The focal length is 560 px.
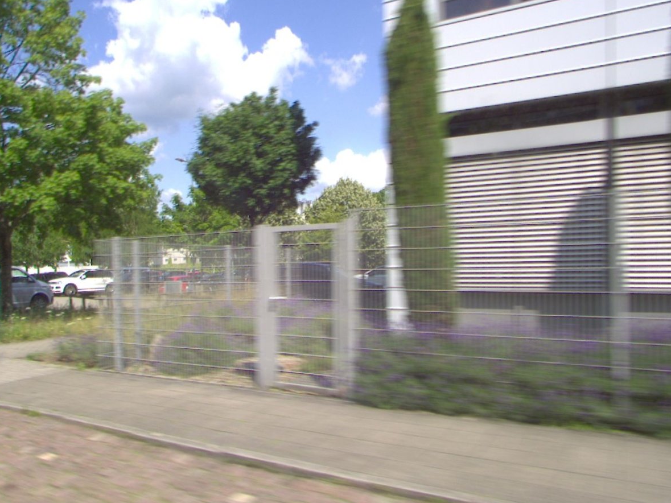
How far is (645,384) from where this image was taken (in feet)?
15.7

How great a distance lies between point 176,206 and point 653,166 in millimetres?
24534

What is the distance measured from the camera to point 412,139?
6.07m

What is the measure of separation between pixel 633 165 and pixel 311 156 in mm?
9167

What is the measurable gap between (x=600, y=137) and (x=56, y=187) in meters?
10.7

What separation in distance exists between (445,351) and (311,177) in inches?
406

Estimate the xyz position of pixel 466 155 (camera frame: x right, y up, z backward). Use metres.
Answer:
(1.83, 1.30, -8.21)

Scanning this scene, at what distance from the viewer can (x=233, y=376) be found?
7.37 metres

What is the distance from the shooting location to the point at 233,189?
13883 millimetres

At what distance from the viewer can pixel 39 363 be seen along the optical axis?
8.29 metres

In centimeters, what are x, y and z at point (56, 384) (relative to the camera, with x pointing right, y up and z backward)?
(-362, -165, -685)

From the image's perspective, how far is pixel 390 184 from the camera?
6.27m

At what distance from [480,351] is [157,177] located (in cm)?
1479

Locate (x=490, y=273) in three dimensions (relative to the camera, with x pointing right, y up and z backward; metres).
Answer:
(2.15, -0.31, -8.11)

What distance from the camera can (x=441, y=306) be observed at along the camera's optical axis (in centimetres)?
605

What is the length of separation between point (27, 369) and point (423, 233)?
613 cm

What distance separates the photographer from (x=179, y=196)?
28.2 meters

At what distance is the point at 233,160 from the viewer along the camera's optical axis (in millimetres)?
13794

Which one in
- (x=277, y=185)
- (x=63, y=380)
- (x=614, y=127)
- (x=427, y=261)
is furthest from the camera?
(x=277, y=185)

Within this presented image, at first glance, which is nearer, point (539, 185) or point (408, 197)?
point (408, 197)

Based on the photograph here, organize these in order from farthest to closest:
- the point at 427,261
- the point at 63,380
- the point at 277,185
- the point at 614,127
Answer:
the point at 277,185, the point at 614,127, the point at 63,380, the point at 427,261

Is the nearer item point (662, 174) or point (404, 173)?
point (404, 173)

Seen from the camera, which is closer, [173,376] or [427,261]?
[427,261]
